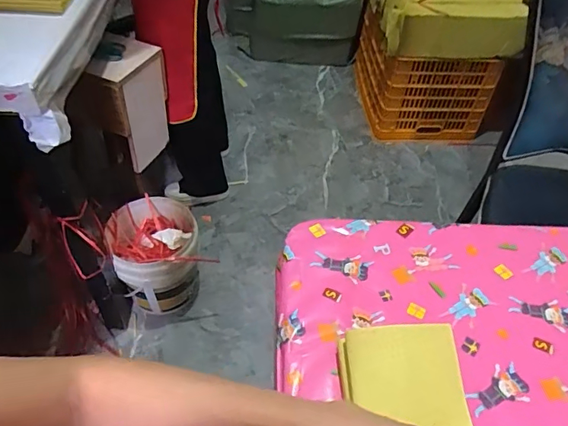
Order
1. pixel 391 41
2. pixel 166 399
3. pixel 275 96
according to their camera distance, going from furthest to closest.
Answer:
1. pixel 275 96
2. pixel 391 41
3. pixel 166 399

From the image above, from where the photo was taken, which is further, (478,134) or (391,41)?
(478,134)

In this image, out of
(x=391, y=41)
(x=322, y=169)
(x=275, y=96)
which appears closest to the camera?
(x=391, y=41)

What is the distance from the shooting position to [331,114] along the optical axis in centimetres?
204.2

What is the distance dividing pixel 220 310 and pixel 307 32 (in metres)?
1.358

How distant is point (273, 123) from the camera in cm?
195.8

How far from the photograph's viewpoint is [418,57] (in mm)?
1661

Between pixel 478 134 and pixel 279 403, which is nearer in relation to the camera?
pixel 279 403

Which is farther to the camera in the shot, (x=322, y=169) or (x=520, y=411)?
(x=322, y=169)

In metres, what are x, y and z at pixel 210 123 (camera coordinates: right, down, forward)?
(-0.253, -0.309, 1.588)

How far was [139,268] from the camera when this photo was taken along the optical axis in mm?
1180

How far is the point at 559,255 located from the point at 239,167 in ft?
4.138

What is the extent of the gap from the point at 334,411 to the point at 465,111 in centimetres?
168.9

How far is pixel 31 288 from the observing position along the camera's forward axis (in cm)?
123.5

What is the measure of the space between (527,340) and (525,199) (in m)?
0.728

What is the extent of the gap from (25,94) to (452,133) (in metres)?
1.595

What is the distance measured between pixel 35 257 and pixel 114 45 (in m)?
0.583

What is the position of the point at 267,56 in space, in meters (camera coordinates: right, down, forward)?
(-0.082, -0.760, 2.225)

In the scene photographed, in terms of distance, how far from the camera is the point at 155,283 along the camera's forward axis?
1231 millimetres

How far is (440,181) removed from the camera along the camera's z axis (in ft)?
6.036

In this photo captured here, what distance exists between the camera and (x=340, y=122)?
6.633ft

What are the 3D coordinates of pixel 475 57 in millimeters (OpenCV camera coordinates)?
(692, -559, 1657)

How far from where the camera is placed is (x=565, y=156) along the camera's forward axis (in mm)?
1250
